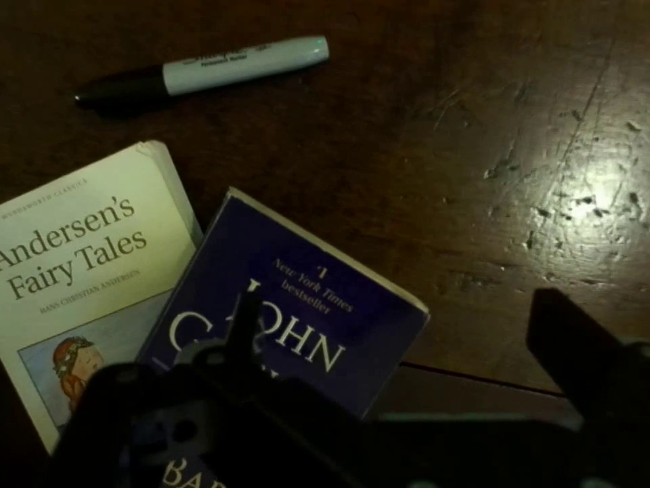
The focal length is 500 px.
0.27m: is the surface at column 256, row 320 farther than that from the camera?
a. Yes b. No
b
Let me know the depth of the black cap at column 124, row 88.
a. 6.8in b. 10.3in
b
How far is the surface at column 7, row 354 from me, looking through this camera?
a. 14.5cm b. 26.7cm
b
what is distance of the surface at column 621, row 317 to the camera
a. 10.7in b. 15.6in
a
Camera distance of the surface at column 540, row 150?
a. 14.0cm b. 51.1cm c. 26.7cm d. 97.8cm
c
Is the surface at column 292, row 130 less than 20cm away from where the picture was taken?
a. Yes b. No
b
